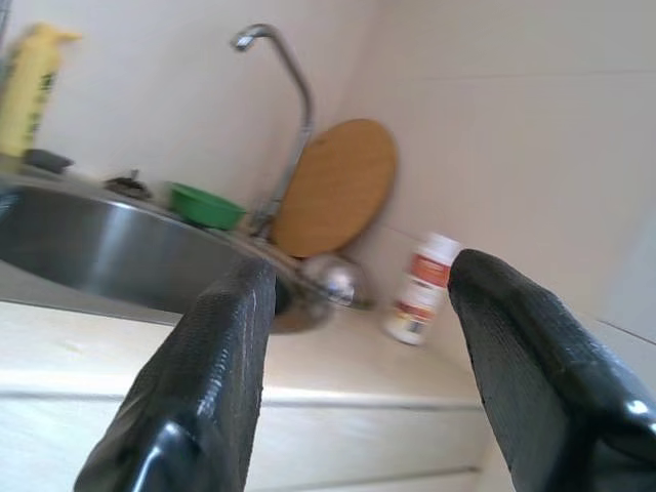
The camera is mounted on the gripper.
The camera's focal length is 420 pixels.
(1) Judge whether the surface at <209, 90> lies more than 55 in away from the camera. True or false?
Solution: False.
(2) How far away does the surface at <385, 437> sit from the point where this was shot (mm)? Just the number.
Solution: 334
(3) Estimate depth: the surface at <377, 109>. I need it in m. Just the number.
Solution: 0.771
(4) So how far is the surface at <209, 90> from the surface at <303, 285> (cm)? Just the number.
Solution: 42.8
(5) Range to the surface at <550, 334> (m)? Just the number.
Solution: 0.063
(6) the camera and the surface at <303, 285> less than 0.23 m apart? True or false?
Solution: False.
